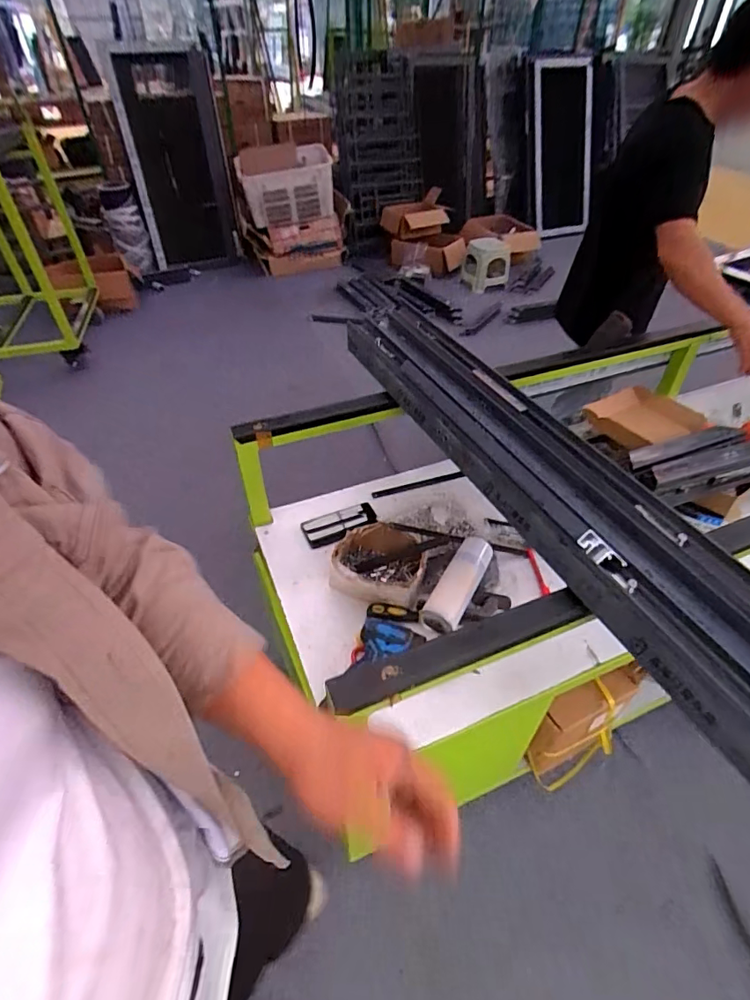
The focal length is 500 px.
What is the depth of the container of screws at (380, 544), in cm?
98.7
